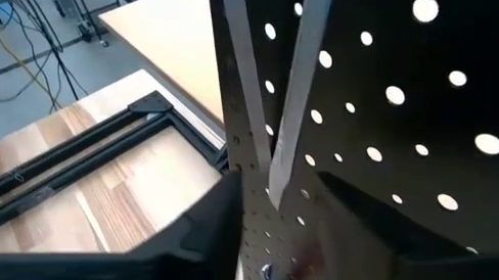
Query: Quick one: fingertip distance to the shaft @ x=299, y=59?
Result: 4 centimetres.
